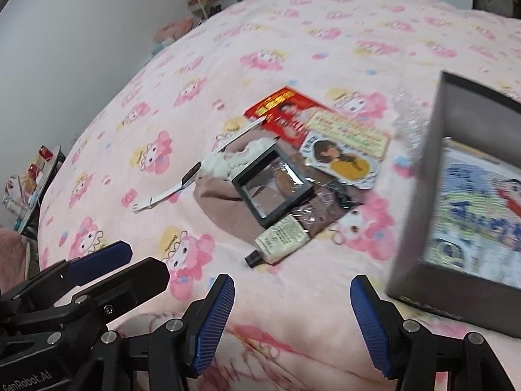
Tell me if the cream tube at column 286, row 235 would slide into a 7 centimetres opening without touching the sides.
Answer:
yes
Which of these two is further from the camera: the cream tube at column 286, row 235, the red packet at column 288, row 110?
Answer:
the red packet
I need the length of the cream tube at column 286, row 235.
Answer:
about 7 centimetres
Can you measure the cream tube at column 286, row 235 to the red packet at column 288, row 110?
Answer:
about 19 centimetres
